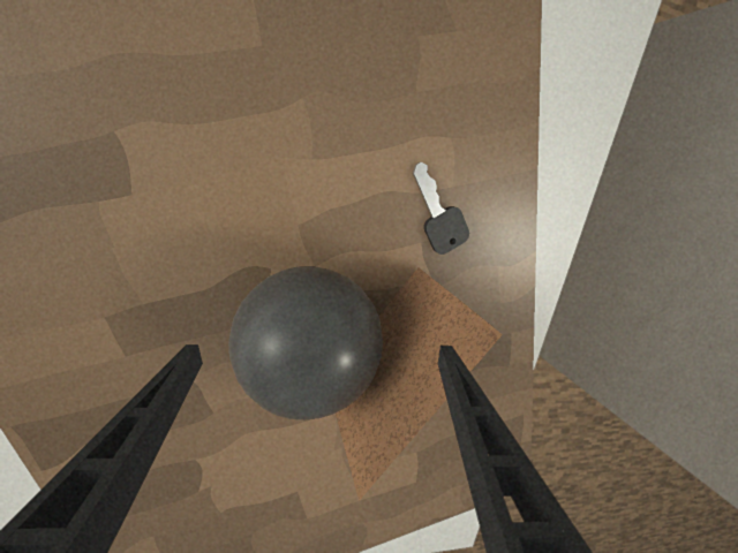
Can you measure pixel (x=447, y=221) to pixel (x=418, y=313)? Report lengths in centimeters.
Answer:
5.3 centimeters
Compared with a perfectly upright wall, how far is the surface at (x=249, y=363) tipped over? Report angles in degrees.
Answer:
40 deg
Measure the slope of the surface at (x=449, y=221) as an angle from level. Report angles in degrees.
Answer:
0 deg
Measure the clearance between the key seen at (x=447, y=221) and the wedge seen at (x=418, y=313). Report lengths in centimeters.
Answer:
1.2 centimeters
